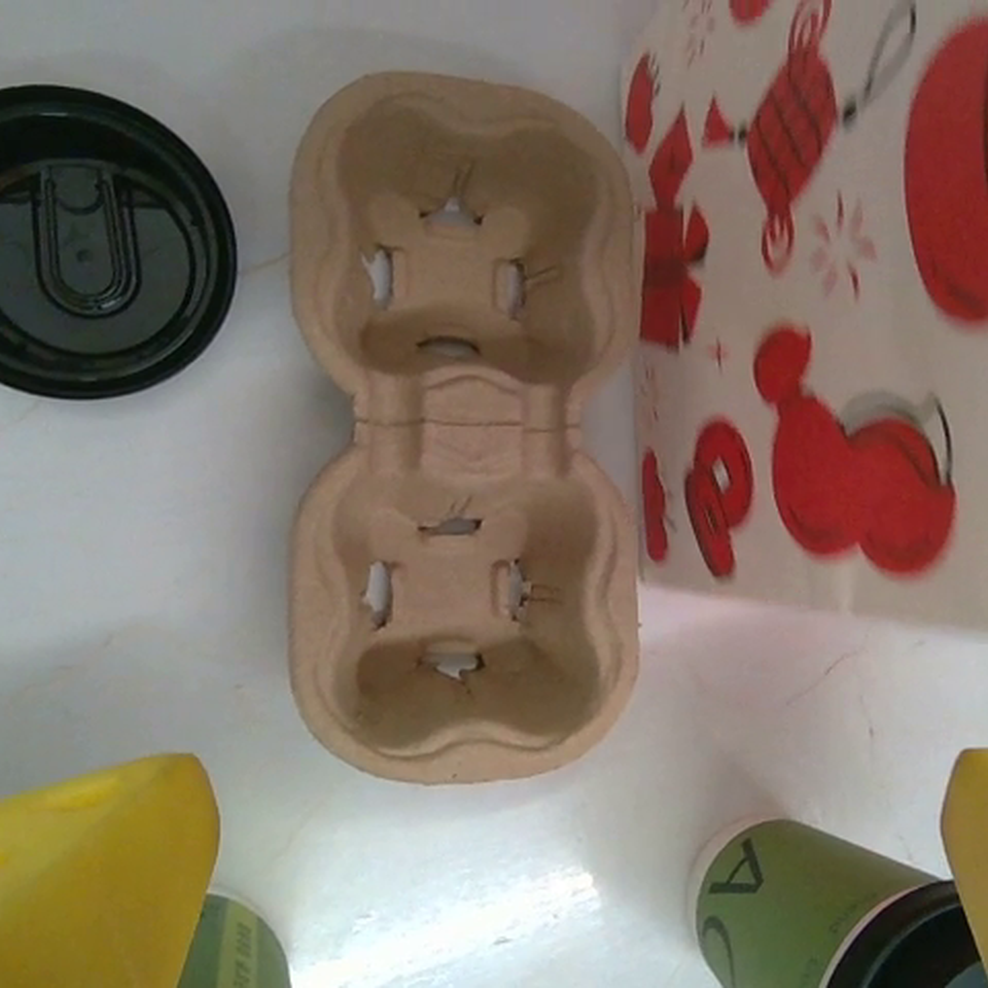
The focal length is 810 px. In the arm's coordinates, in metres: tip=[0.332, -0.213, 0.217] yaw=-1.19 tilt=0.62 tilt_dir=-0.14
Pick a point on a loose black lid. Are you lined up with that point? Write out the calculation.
Loose black lid: at (71, 237)
Spot straight below the gripper: (388, 642)
Error right in the picture ~ -0.098 m
Error up in the picture ~ 0.130 m
Picture right, in the arm's axes = (cos(yaw), sin(yaw)) = (cos(-1.19), sin(-1.19)) = (0.372, -0.928)
Picture up, in the arm's axes = (-sin(yaw), cos(yaw)) = (0.928, 0.372)
Move = error right * picture right + error up * picture up = -0.098 * (0.372, -0.928) + 0.130 * (0.928, 0.372) = (0.084, 0.139) m
Target = tip + move = (0.332, -0.213) + (0.084, 0.139) = (0.416, -0.074) m
Distance to move = sqrt(0.084**2 + 0.139**2) = 0.162 m
Lined up (within 0.02 m)? 0.162 >= 0.02, so no
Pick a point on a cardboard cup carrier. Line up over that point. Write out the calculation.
Cardboard cup carrier: at (466, 433)
Spot straight below the gripper: (388, 642)
Error right in the picture ~ 0.019 m
Error up in the picture ~ 0.066 m
Picture right, in the arm's axes = (cos(yaw), sin(yaw)) = (cos(-1.19), sin(-1.19)) = (0.372, -0.928)
Picture up, in the arm's axes = (-sin(yaw), cos(yaw)) = (0.928, 0.372)
Move = error right * picture right + error up * picture up = 0.019 * (0.372, -0.928) + 0.066 * (0.928, 0.372) = (0.068, 0.007) m
Target = tip + move = (0.332, -0.213) + (0.068, 0.007) = (0.400, -0.206) m
Distance to move = sqrt(0.068**2 + 0.007**2) = 0.068 m
Lined up to begin with (within 0.02 m)? 0.068 >= 0.02, so no
